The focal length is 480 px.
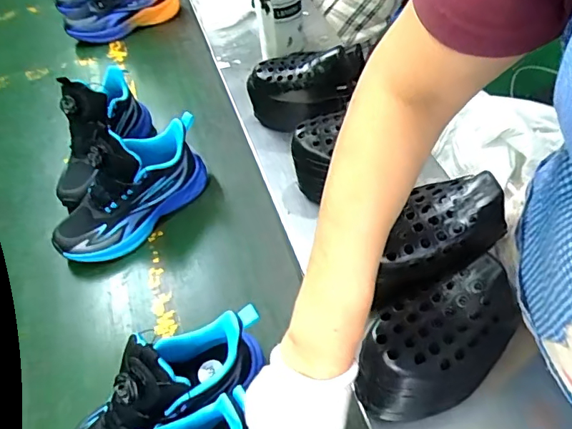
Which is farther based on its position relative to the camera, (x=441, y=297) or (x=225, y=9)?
(x=225, y=9)

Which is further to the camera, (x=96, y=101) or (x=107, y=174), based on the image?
(x=96, y=101)

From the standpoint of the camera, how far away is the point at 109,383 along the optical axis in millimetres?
558

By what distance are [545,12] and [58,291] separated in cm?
63.0

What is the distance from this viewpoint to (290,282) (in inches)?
24.61

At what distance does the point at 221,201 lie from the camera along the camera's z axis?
73.0 cm

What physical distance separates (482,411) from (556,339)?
16.1 cm

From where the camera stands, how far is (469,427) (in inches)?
18.13

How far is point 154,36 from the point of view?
1109 mm

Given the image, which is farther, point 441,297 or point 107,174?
point 107,174

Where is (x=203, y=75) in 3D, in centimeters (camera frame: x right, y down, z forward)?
(-16.7, -28.2, 96.6)

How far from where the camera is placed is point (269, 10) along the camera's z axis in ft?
2.494

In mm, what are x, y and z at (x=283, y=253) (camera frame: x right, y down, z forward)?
(-3, 53, 653)

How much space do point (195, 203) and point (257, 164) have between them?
0.115 metres

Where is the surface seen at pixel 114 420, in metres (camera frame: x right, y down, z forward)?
(-0.157, 0.190, 0.438)

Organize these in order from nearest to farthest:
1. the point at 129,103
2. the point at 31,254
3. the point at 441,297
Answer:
the point at 441,297
the point at 31,254
the point at 129,103

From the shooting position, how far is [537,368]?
0.517 m

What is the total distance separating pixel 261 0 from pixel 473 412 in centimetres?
63.9

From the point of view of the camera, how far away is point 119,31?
1095 mm

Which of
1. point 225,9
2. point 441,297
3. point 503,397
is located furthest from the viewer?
point 225,9

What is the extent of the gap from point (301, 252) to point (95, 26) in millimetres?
795

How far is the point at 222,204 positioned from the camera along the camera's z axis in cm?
72.9

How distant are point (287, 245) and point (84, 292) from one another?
0.280 m
